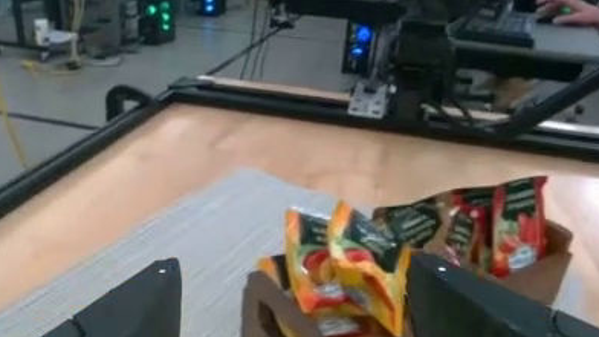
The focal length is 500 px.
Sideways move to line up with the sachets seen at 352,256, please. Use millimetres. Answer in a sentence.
For the fingers to line up with the sachets seen at 352,256, the hand should shift 57 mm right.
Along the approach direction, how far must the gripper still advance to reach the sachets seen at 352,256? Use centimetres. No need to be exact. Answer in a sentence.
Looking down the gripper's axis, the fingertips are behind the sachets seen at 352,256 by 18 cm.
